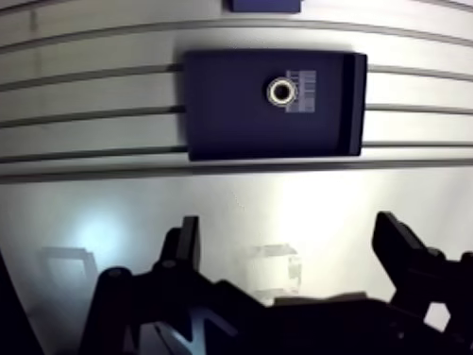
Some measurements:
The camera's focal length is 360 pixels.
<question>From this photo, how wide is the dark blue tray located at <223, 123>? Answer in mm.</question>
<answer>It measures about 131 millimeters.</answer>
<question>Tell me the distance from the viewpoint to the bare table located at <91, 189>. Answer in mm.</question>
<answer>Around 447 millimeters.</answer>
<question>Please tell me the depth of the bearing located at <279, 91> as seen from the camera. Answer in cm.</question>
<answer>Roughly 41.1 centimeters from the viewpoint.</answer>
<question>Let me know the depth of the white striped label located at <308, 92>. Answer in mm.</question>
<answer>Around 416 millimeters.</answer>
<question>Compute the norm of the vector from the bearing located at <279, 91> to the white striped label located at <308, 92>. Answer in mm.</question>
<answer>It's about 35 millimeters.</answer>
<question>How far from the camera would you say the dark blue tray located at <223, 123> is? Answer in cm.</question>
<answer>About 42.8 centimeters.</answer>
